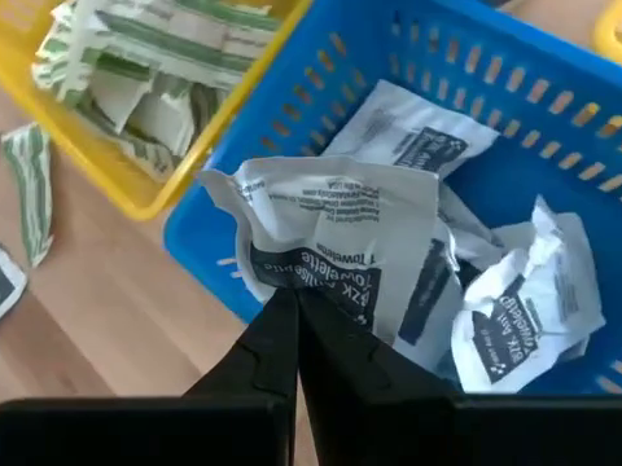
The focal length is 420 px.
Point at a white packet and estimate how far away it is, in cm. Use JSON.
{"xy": [403, 131], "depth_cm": 16.3}
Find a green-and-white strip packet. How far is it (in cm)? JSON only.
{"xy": [26, 150], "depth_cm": 24.9}
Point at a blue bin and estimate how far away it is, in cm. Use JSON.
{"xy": [577, 111], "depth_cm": 11.7}
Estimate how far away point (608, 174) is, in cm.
13.0
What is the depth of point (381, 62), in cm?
16.2
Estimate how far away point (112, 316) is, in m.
0.219
